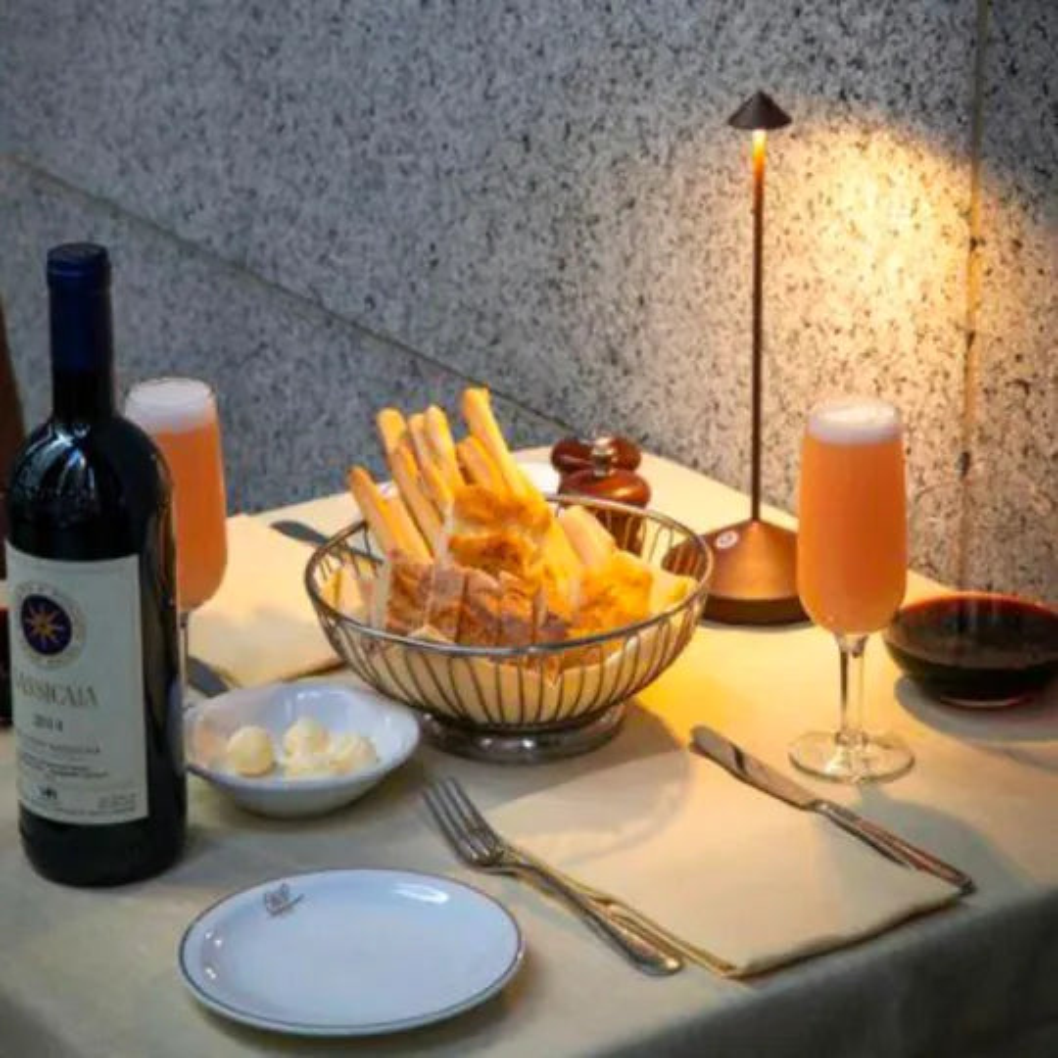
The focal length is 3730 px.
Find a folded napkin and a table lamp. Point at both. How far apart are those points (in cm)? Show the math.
Folded napkin: pixel (718, 861), depth ≈ 171.8 cm
Table lamp: pixel (757, 539), depth ≈ 205.2 cm
Offset across the image ≈ 15.2 cm
Depth offset = 205.2 - 171.8 = 33.4 cm
Distance = sqrt(offset across the image^2 + depth offset^2) = sqrt(15.2^2 + 33.4^2) = 36.7 cm
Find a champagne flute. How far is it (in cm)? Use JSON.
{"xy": [853, 571], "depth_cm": 179.3}
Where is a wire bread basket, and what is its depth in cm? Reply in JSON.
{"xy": [522, 676], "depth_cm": 178.5}
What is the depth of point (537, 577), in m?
1.839
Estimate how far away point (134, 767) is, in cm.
167.1
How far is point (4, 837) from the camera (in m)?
1.753
